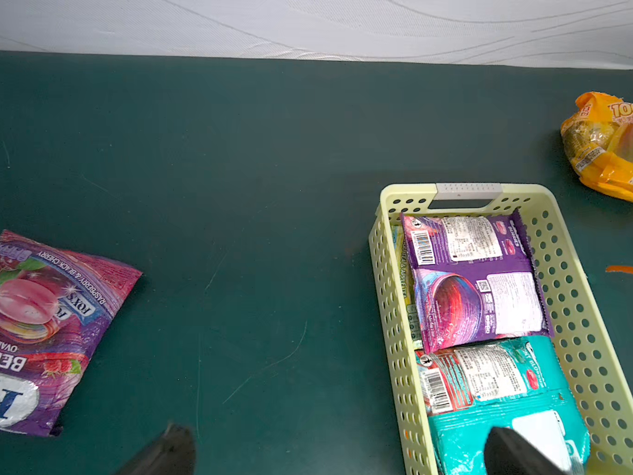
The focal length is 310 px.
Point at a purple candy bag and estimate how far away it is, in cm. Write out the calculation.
Location: (479, 296)
Edge pixels: (466, 217), (488, 339)
Apparent size = sqrt((488 - 466)^2 + (339 - 217)^2) = 124 px
True size: about 12.2 cm
Distance = focal length * true size / apparent size = 310 * 12.2 / 124 = 30.5 cm
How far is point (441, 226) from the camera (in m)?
0.328
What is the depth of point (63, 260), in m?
0.295
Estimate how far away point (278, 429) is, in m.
0.298
